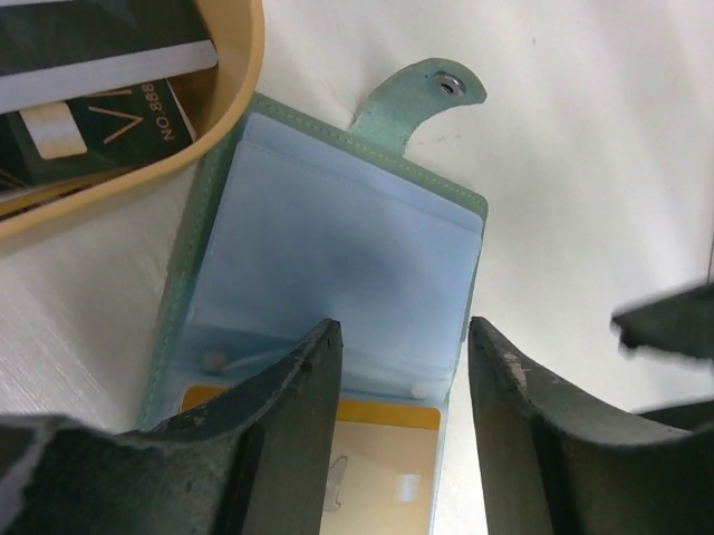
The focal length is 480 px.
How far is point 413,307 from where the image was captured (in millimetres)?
167

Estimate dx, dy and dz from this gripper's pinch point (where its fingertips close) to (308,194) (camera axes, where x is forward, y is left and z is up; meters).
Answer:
(0.005, 0.029, 0.042)

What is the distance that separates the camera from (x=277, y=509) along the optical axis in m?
0.076

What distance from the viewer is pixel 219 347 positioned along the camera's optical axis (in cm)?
13.8

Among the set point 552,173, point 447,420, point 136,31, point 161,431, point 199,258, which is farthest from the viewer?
point 552,173

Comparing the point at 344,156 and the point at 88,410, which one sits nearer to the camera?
the point at 88,410

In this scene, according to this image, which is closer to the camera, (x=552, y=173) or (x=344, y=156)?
(x=344, y=156)

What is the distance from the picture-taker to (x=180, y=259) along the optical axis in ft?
0.454

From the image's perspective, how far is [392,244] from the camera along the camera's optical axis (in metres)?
0.166

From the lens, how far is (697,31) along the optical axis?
0.950 ft

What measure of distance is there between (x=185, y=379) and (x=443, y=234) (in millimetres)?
98

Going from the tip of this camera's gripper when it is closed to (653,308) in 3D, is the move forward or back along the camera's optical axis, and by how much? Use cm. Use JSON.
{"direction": "back", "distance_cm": 6.1}

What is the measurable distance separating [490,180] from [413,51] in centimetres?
5.9

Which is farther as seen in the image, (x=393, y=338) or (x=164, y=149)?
(x=393, y=338)

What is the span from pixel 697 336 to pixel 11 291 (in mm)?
146

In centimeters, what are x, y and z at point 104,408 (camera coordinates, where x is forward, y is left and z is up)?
(12.9, 6.3, -3.6)

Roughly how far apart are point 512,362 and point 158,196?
10.2 centimetres

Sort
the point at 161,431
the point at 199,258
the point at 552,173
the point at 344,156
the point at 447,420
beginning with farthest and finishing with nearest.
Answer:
the point at 552,173 > the point at 447,420 > the point at 344,156 > the point at 199,258 > the point at 161,431

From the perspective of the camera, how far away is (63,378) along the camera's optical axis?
12.5cm

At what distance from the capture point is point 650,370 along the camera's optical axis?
250 millimetres

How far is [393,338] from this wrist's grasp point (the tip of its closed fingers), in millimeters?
15

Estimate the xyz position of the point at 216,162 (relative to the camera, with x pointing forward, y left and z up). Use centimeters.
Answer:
(14.3, 3.9, 3.0)

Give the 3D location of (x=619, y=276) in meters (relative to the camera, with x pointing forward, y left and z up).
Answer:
(0.238, -0.137, -0.005)

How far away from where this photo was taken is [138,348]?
133 mm

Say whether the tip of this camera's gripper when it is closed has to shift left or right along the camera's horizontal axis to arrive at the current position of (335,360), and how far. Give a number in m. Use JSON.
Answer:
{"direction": "left", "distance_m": 0.020}

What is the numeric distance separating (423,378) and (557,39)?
17.2 cm

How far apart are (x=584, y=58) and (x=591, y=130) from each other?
3.6 centimetres
